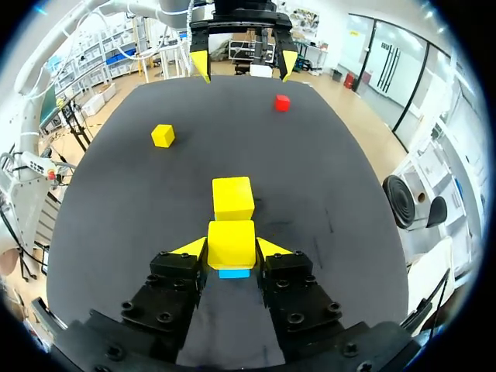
With the red cube at (283, 102) as reference, camera depth of the yellow cube at (233, 198): closer.
In this shot, the vertical image direction of the red cube at (283, 102) with respect to the yellow cube at (233, 198) is up.
